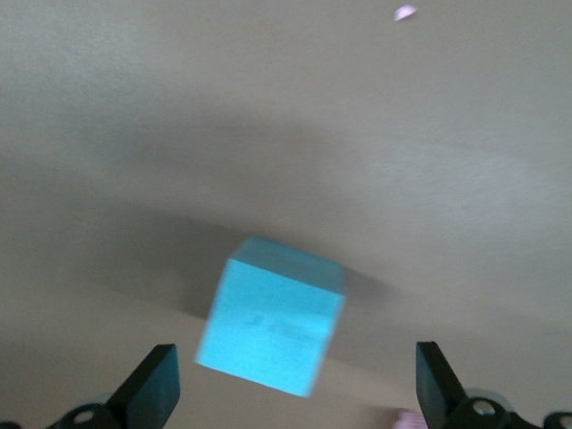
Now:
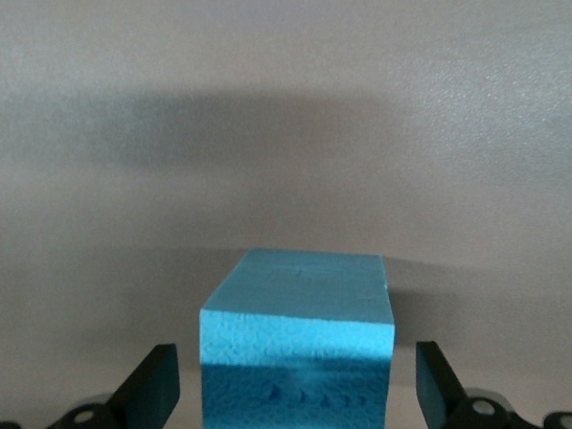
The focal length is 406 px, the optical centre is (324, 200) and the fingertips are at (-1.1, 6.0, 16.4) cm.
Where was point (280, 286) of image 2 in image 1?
[274, 260]
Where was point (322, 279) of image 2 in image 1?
[301, 264]
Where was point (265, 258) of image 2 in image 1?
[263, 243]
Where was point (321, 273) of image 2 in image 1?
[300, 261]
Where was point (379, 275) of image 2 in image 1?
[337, 270]
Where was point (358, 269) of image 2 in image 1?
[324, 265]
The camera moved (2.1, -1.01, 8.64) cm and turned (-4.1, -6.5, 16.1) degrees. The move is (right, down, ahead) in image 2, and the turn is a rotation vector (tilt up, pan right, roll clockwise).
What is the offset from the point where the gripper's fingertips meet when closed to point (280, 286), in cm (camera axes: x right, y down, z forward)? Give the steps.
Match in image 1: (274, 260)
Lens distortion: small
Without the rotation = (274, 260) rotated by (4.1, 6.5, -16.1) degrees = (334, 236)
Disparity in x = 334 - 280 = 54 px
Pixels from centre = 334 - 324 = 10 px
Depth = (focal length * move right - pixels from centre * move ahead) / disparity = (406 * 2.1 - 10 * 8.64) / 54 = (852.6 - 86.4) / 54 = 766.2 / 54 = 14.2 cm
Right of the camera = (x - centre x) * depth / focal length = (280 - 324) * 14.2 / 406 = -1.5 cm
Down from the camera = (y - centre y) * depth / focal length = (286 - 200) * 14.2 / 406 = 3.0 cm
From the fingertips = (right, down, depth) - fingertips = (-1.5, 3.0, 14.2) - (-1.1, 6.0, 16.4) = (-0.4, -3.0, -2.2) cm
Is that point where the fingertips would close? no
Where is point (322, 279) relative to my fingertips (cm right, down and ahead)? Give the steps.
Match in image 1: (301, 264)
Lens distortion: small
Without the rotation = (301, 264) rotated by (4.1, 6.5, -16.1) degrees = (361, 232)
Disparity in y = 232 - 279 = -47 px
Pixels from centre = 232 - 200 = 32 px
Depth = (focal length * move down - pixels from centre * move ahead) / disparity = (406 * (-1.01) - 32 * 8.64) / (-47) = (-410.06 - 276.48) / (-47) = -686.54 / (-47) = 14.6 cm
Right of the camera = (x - centre x) * depth / focal length = (322 - 324) * 14.6 / 406 = -0.1 cm
Down from the camera = (y - centre y) * depth / focal length = (279 - 200) * 14.6 / 406 = 2.8 cm
From the fingertips = (right, down, depth) - fingertips = (-0.1, 2.8, 14.6) - (-1.1, 6.0, 16.4) = (1.0, -3.2, -1.8) cm
Is that point where the fingertips would close? no
